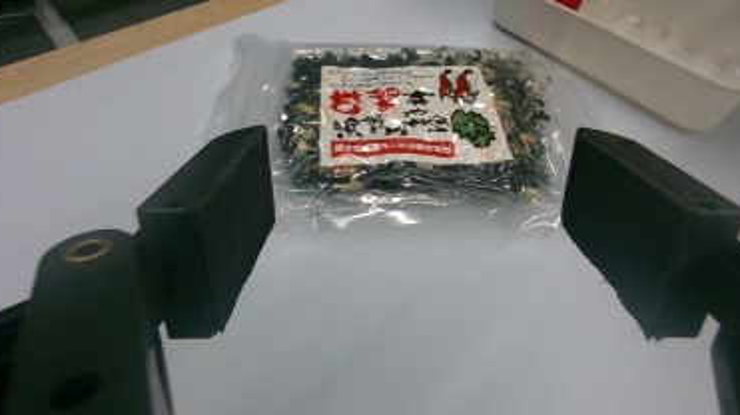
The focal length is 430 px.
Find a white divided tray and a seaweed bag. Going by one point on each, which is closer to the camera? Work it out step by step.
White divided tray: pixel (683, 34), depth ~ 41.1 cm
Seaweed bag: pixel (419, 132), depth ~ 28.1 cm
Compare the depths: 28.1 < 41.1
Closer to the camera: seaweed bag
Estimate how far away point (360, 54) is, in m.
0.344
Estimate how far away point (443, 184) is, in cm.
26.0
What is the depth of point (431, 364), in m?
0.211
